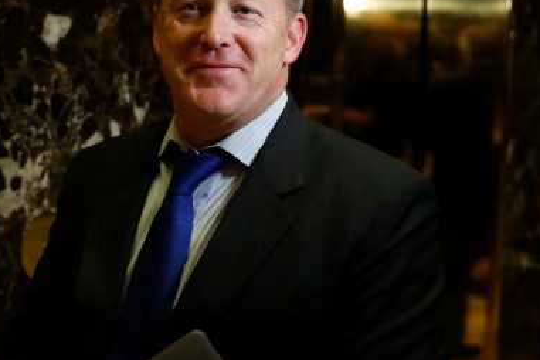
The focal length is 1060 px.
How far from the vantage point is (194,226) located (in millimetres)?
1540

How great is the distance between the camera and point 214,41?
149cm

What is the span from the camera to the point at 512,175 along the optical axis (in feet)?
12.3

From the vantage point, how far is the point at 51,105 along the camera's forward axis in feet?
7.59

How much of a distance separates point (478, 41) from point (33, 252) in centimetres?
193

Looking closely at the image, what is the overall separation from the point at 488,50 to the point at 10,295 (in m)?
1.99

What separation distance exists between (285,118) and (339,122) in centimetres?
156

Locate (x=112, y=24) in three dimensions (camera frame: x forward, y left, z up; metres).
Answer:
(2.42, 0.36, 0.35)

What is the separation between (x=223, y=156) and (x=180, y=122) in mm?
95

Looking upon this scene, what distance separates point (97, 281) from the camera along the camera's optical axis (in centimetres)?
154

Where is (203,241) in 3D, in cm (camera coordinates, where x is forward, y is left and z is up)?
(152, 10, -9)

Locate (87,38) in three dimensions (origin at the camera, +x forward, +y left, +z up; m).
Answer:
(2.37, 0.41, 0.31)

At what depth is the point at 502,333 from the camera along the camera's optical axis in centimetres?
377

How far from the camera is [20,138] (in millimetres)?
2253

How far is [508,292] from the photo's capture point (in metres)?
3.80

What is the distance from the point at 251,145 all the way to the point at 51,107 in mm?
886

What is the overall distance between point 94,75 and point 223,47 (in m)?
0.96

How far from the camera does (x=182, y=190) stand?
5.07ft
